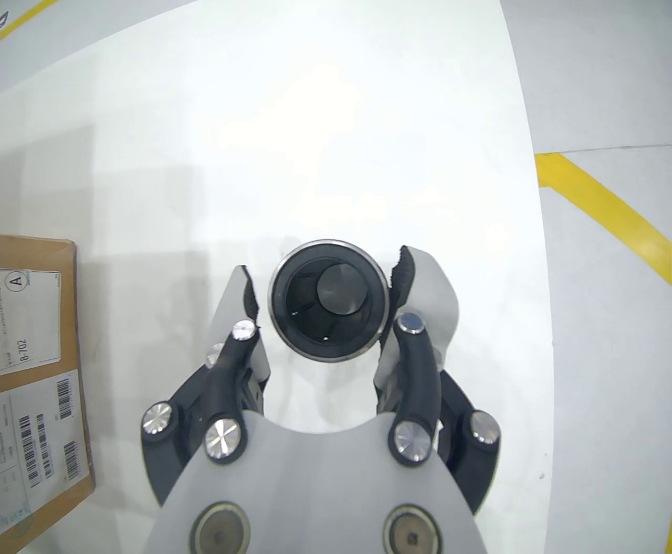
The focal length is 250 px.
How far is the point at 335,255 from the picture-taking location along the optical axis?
10.3 cm

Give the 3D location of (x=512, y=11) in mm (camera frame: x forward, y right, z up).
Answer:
(700, 611, 824)

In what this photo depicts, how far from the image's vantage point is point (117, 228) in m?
0.204

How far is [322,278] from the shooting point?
0.107 meters

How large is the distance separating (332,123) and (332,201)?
0.055 metres

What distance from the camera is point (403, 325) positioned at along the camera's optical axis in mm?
80

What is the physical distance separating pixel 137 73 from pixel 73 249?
0.534 feet

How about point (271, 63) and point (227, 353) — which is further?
point (271, 63)

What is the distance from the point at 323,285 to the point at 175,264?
145mm

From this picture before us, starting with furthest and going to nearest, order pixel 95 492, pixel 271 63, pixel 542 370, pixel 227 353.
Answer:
pixel 95 492 → pixel 271 63 → pixel 542 370 → pixel 227 353

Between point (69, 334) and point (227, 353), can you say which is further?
point (69, 334)

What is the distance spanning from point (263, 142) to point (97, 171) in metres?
0.156

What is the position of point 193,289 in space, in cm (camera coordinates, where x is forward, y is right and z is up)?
(19.0, -10.1, -1.8)

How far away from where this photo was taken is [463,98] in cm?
15.3

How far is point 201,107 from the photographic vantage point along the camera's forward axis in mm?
190

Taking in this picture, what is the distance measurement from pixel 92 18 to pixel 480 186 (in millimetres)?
391

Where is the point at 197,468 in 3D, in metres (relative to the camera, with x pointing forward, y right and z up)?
(0.053, -0.028, -0.045)

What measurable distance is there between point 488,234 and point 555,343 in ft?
2.480

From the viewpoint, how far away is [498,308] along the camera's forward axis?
0.487 feet

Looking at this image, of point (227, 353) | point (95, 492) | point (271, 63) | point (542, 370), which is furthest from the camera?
point (95, 492)

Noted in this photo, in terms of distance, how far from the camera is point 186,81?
0.193m

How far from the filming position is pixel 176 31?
0.645 feet

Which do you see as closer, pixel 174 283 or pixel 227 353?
pixel 227 353
